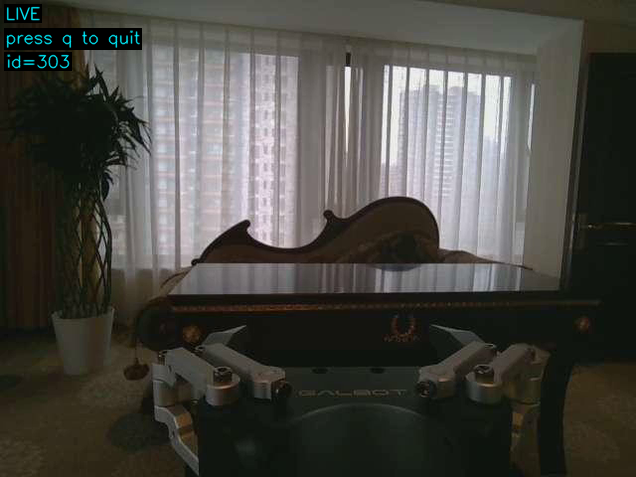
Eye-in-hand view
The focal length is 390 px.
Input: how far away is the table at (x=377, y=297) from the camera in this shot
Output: 0.97 m
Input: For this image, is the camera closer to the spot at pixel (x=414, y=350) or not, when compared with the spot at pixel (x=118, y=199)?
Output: yes
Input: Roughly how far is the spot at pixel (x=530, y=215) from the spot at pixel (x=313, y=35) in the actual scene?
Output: 2.18 m
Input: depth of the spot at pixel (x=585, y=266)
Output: 2.54 m
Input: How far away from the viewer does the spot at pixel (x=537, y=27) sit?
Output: 2.62 m
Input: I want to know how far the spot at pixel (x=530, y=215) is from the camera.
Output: 2.95 m
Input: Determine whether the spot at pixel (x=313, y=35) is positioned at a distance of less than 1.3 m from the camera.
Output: no
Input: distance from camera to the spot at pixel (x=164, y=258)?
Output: 3.05 m
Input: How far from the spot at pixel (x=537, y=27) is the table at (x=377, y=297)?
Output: 2.65 m
